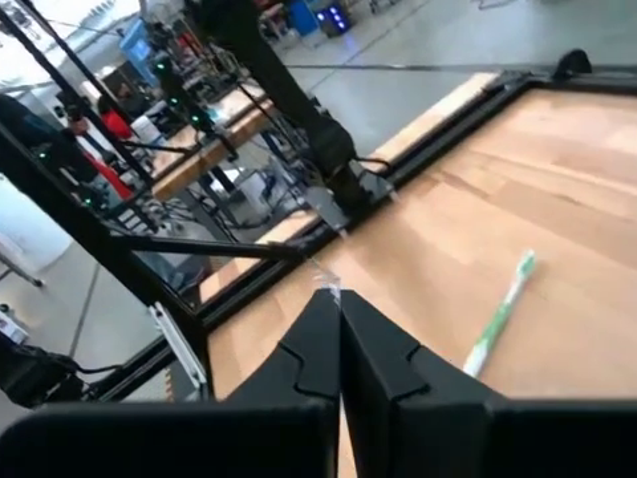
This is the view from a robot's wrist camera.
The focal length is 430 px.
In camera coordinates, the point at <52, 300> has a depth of 14.2 feet.
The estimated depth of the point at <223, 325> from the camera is 2.4 feet.
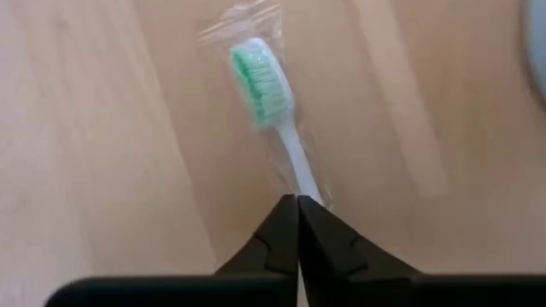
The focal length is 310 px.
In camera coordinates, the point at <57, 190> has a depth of 0.4 feet.
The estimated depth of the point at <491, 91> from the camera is 0.4 feet.
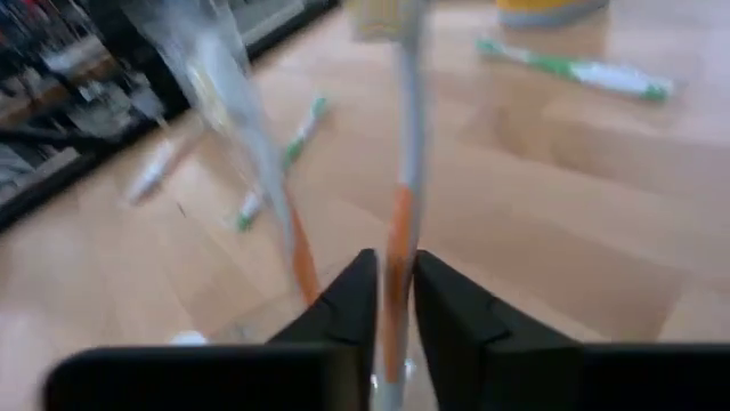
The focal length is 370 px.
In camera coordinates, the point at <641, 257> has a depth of 0.6 feet.
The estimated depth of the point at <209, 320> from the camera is 0.8 feet.
